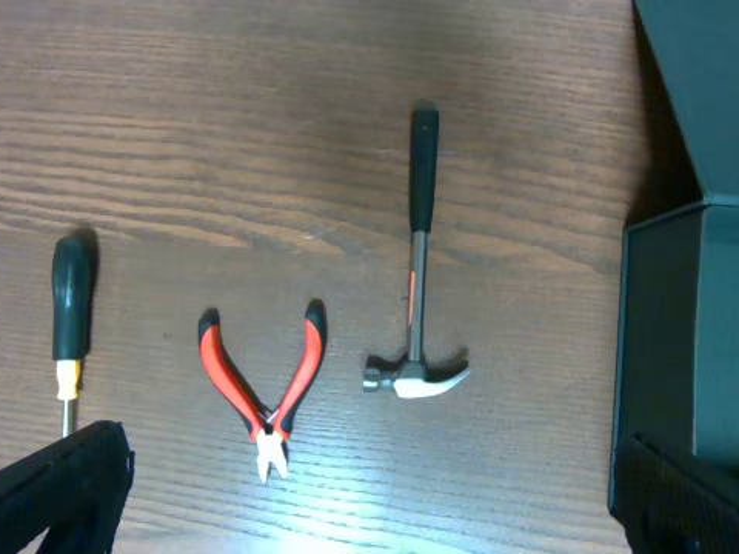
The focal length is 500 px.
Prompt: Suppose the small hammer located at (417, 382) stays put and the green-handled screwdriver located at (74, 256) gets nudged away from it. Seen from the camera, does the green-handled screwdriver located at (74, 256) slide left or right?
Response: left

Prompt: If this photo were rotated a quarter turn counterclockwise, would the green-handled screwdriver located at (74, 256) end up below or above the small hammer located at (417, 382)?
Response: below

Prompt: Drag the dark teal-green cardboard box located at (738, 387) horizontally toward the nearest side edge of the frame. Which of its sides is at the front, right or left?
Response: right

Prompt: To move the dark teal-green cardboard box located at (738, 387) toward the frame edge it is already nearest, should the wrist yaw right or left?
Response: left

